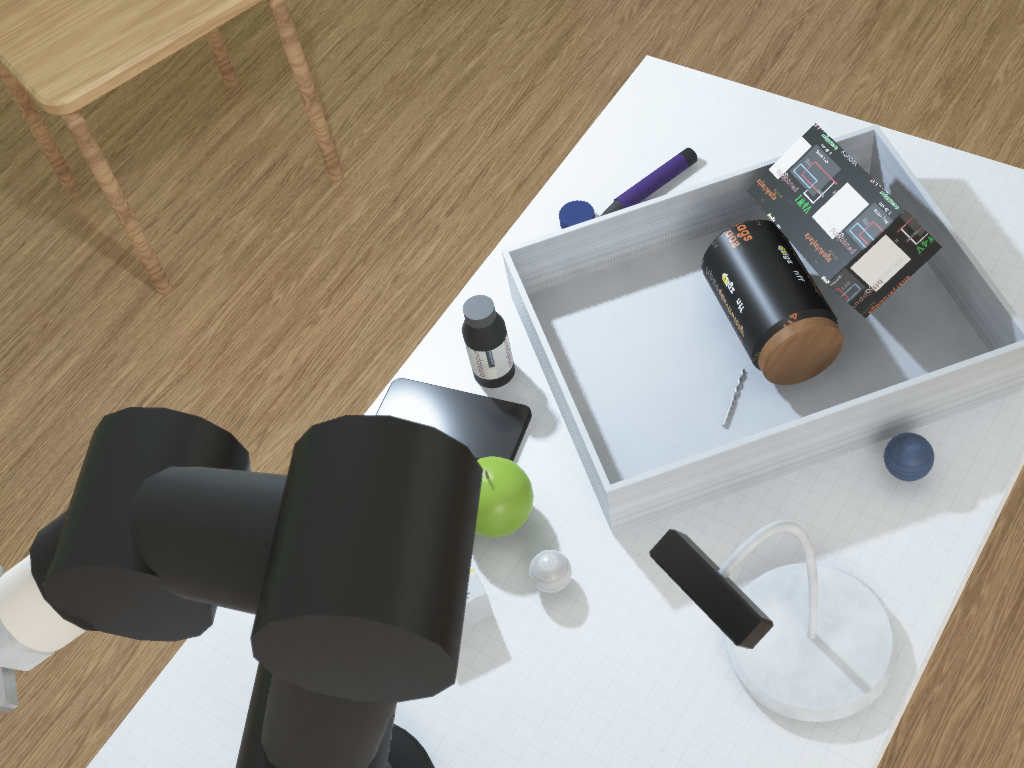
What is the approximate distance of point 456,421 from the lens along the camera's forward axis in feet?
4.21

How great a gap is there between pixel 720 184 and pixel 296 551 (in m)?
0.79

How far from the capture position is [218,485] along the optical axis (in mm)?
778

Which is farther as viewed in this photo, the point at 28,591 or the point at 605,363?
the point at 605,363

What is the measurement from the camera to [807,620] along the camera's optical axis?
110.5cm

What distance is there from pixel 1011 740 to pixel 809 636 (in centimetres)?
78.7

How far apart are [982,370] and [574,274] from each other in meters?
0.41

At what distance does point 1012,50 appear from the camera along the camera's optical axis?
2.45m

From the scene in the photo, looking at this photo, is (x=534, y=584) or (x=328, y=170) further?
(x=328, y=170)

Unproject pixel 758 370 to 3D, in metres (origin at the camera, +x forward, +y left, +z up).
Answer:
(1.276, -0.235, 0.013)

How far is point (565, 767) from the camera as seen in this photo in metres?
1.08

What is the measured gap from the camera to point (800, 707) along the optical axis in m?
1.06

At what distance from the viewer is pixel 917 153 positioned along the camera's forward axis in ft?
4.64

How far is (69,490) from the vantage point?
2160mm

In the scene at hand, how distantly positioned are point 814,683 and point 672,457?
0.831ft

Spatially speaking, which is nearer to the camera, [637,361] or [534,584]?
[534,584]

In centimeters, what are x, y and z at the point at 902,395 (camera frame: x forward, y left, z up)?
(116.6, -34.0, -1.0)

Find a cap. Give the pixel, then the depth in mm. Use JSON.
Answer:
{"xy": [575, 213], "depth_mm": 1411}

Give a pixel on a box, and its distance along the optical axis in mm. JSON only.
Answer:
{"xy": [843, 221], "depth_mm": 1209}
